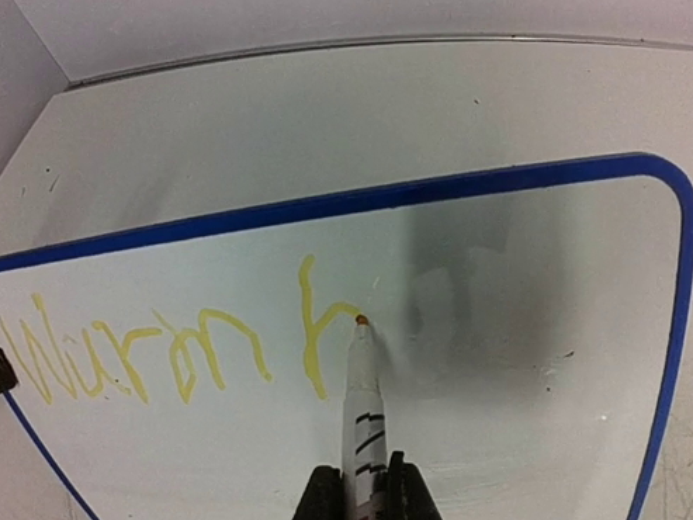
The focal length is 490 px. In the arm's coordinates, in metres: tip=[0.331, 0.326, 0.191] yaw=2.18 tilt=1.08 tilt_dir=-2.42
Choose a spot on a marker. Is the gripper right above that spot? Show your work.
Marker: pixel (364, 453)
Where the gripper would land: (438, 514)
Offset right in the image ≈ -0.001 m
Offset up in the image ≈ 0.006 m
Image right, in the arm's axes = (cos(yaw), sin(yaw)) = (cos(2.18), sin(2.18)) = (-0.572, 0.820)
Image up, in the arm's axes = (-sin(yaw), cos(yaw)) = (-0.820, -0.572)
Move = offset right · image right + offset up · image up = -0.001 · (-0.572, 0.820) + 0.006 · (-0.820, -0.572) = (-0.004, -0.004) m
Target = tip + move = (0.331, 0.326) + (-0.004, -0.004) = (0.327, 0.322) m
Distance to move = √((-0.004)² + (-0.004)²) = 0.006 m
Lined up (within 0.02 m)? 0.006 < 0.02, so yes
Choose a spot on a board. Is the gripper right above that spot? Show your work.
Board: pixel (173, 350)
Where the gripper would land: (438, 514)
Offset right in the image ≈ -0.081 m
Offset up in the image ≈ 0.050 m
Image right, in the arm's axes = (cos(yaw), sin(yaw)) = (cos(2.18), sin(2.18)) = (-0.572, 0.820)
Image up, in the arm's axes = (-sin(yaw), cos(yaw)) = (-0.820, -0.572)
Move = offset right · image right + offset up · image up = -0.081 · (-0.572, 0.820) + 0.050 · (-0.820, -0.572) = (0.005, -0.095) m
Target = tip + move = (0.331, 0.326) + (0.005, -0.095) = (0.336, 0.231) m
Distance to move = √(0.005² + (-0.095)²) = 0.095 m
Lined up (within 0.02 m)? 0.095 ≥ 0.02, so no
